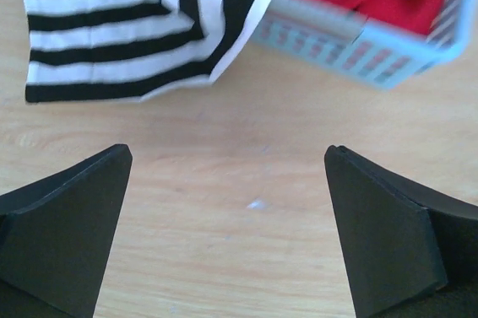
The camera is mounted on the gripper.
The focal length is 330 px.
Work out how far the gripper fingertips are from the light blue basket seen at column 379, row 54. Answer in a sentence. The straight-line distance between the gripper tips and the light blue basket seen at column 379, row 54 is 15.9 centimetres.
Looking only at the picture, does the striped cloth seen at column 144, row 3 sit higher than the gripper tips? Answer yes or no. Yes.
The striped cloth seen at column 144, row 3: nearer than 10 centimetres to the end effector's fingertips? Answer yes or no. no
